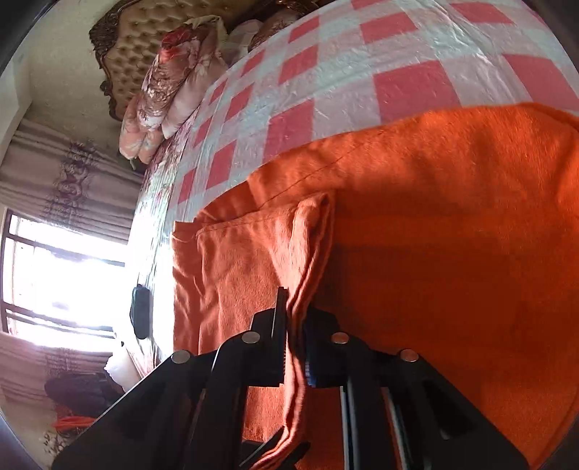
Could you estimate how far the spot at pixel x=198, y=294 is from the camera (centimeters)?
It's 20.8 cm away.
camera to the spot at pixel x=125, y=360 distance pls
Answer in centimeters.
105.6 cm.
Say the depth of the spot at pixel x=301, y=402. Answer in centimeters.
It's about 8.9 cm away.
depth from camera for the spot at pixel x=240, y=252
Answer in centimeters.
It's 16.1 cm away.
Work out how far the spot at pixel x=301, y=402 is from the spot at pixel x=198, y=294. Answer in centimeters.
It's about 15.6 cm.
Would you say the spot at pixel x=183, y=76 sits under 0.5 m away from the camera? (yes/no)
no
